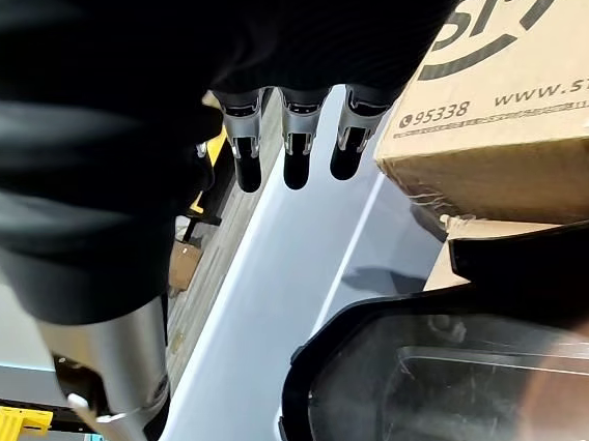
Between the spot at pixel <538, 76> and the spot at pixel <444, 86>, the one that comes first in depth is the spot at pixel <538, 76>.
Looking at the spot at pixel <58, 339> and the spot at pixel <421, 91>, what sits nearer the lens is the spot at pixel <58, 339>.
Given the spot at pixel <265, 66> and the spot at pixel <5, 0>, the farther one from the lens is the spot at pixel <265, 66>.
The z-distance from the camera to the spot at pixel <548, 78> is 15.3 cm.
